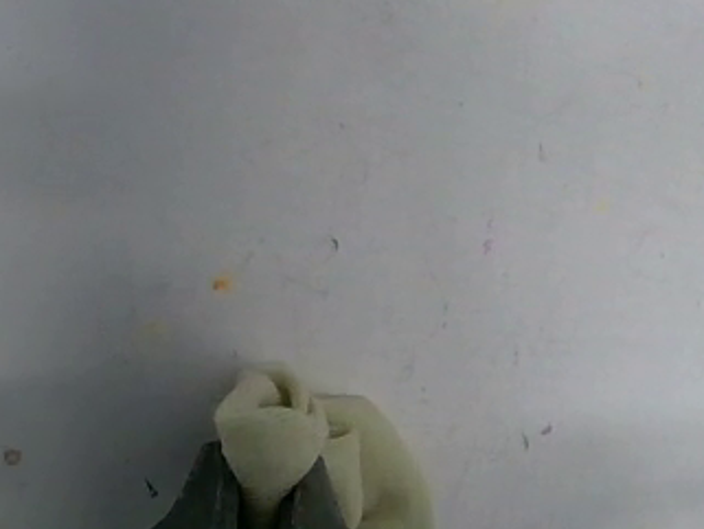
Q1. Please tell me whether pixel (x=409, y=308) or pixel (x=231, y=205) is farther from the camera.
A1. pixel (x=409, y=308)

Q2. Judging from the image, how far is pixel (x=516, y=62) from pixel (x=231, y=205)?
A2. 6.2 cm

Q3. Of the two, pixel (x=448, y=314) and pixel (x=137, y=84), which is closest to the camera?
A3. pixel (x=137, y=84)

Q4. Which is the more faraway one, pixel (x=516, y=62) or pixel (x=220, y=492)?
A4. pixel (x=516, y=62)

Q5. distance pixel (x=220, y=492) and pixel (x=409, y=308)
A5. 6.5 cm

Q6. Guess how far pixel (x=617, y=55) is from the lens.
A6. 17.9 cm

